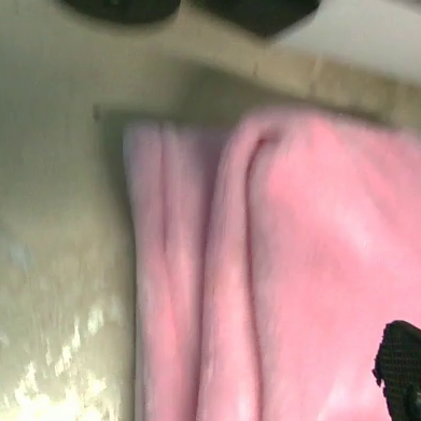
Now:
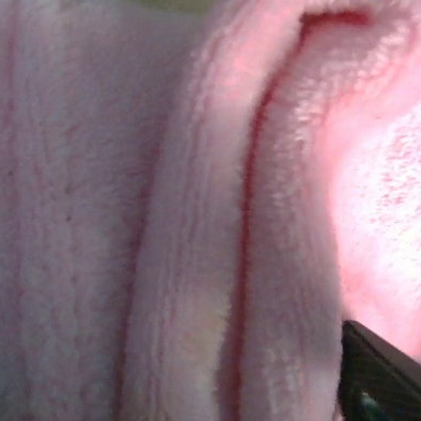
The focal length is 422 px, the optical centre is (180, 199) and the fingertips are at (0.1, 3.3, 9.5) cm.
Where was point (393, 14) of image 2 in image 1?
[281, 138]
